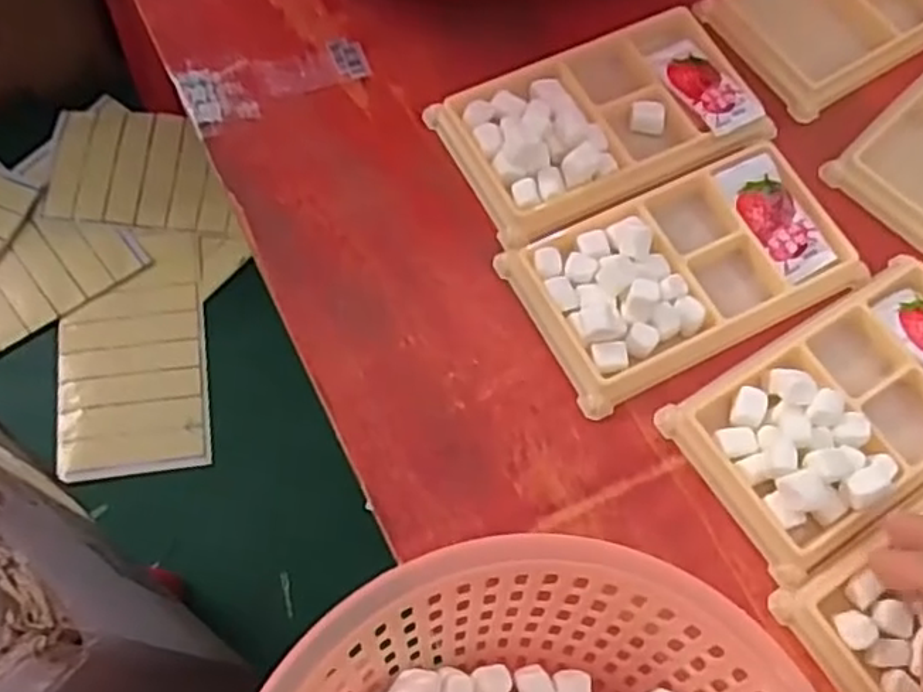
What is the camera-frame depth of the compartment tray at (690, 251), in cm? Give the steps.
Edge pixels: (545, 341), (816, 199)
Physical size parallel to the image plane ≈ 12.5 cm
Size in the image = √((816 − 545)² + (341 − 199)²) = 306 px
Focal length ≈ 840 px
Depth = focal length × physical size ÷ size in the image = 840 × 12.5 ÷ 306 = 34.3 cm
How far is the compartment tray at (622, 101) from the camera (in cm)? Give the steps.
Edge pixels: (467, 179), (731, 66)
Physical size parallel to the image plane ≈ 12.5 cm
Size in the image = √((731 − 467)² + (179 − 66)²) = 287 px
Depth = focal length × physical size ÷ size in the image = 840 × 12.5 ÷ 287 = 36.6 cm
